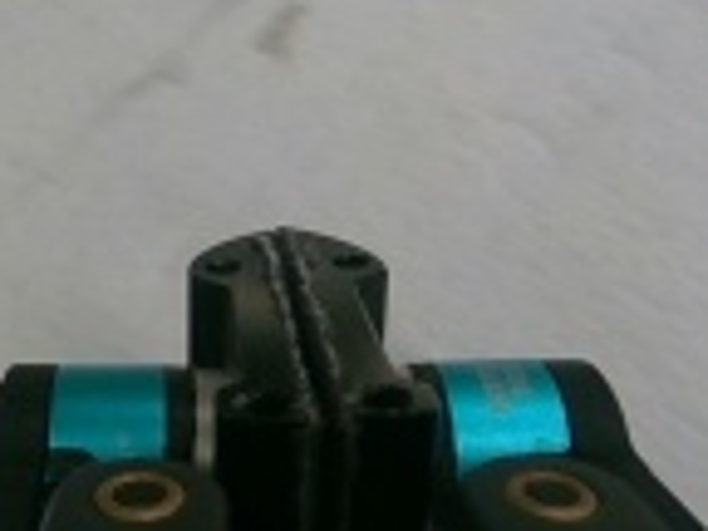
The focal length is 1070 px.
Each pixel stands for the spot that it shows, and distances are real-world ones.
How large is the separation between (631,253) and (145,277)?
62mm

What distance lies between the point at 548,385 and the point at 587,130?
0.072m

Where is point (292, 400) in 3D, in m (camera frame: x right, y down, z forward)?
(-0.005, 0.010, 0.078)

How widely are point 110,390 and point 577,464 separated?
3.5cm

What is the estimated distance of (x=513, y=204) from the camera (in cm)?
14.5

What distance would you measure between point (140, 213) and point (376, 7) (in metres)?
0.048

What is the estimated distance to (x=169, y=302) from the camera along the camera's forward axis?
13.7cm

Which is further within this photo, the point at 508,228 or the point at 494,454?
the point at 508,228

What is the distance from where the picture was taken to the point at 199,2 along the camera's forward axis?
0.161 m

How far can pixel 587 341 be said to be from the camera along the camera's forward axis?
0.447ft

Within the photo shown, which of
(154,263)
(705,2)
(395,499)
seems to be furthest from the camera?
(705,2)

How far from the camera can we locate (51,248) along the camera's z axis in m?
0.141

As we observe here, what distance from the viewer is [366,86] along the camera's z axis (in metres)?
0.154

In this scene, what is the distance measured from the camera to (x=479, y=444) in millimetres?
82

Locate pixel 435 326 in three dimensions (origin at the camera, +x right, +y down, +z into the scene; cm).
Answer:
(0.9, 0.8, 13.7)

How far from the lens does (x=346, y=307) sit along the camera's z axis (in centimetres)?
9.1

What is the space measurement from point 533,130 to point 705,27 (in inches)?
1.17

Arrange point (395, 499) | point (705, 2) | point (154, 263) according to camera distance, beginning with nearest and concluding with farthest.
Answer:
point (395, 499) → point (154, 263) → point (705, 2)

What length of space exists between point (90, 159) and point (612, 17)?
0.076 meters

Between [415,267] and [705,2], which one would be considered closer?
[415,267]

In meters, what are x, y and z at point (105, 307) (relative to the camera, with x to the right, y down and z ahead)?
(-0.033, 0.005, 0.137)

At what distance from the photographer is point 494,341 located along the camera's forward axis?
136mm

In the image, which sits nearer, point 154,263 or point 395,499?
point 395,499
